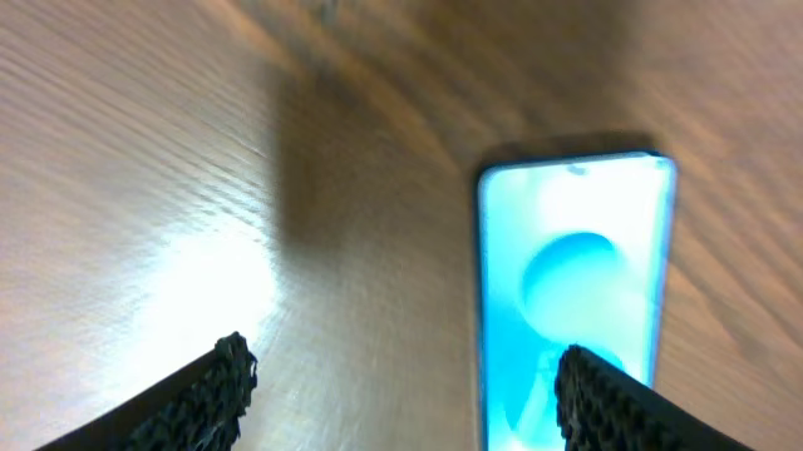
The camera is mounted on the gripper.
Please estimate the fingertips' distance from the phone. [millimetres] ~91 mm
